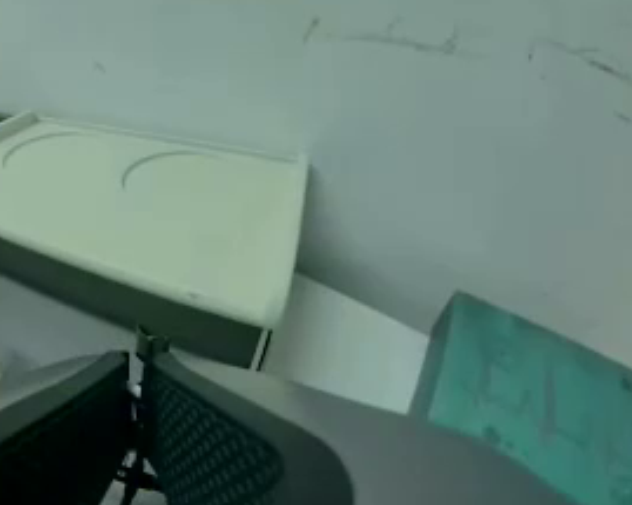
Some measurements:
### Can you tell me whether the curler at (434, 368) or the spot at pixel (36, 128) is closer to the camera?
I'd need a view that shows the curler, and this one doesn't.

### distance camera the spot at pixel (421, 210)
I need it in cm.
Roughly 25.7 centimetres.

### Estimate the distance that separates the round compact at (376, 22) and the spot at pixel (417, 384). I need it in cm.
This image doesn't seem to have a round compact in it.

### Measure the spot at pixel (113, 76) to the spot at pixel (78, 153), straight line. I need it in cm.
They're about 6.8 centimetres apart.

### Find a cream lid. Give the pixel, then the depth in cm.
(118, 205), 17.0 centimetres

